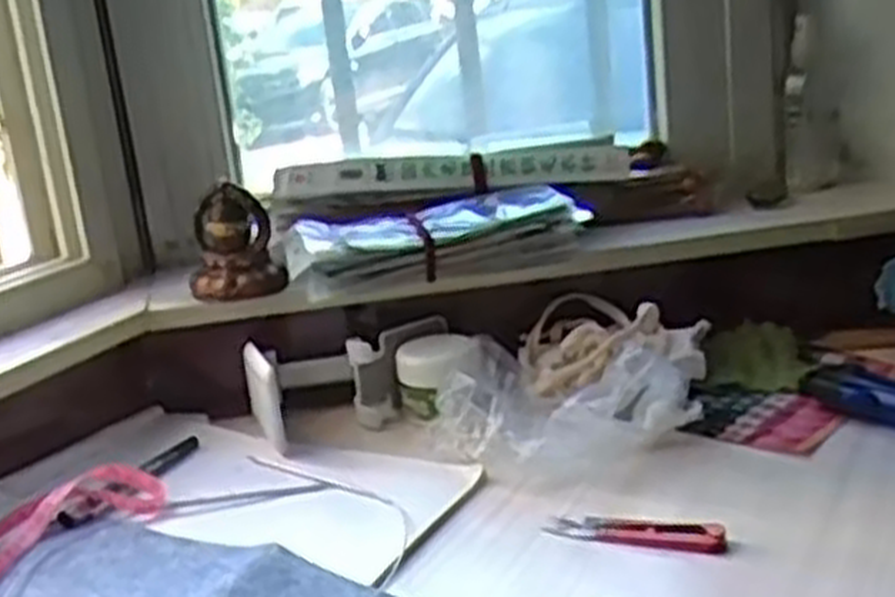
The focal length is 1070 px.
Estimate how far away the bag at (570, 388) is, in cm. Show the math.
Edges: (437, 405), (701, 405)
Actual size across the view: about 19.1 cm
Size in pixels = 701 - 437 = 264 px
Distance from the camera = focal length * actual size / size in pixels = 1070 * 19.1 / 264 = 77.4 cm
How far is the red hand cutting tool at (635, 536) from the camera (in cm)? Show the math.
Edges: (542, 528), (727, 539)
Actual size across the view: about 10.7 cm
Size in pixels = sqrt((727 - 542)^2 + (539 - 528)^2) = 185 px
Distance from the camera = focal length * actual size / size in pixels = 1070 * 10.7 / 185 = 61.9 cm
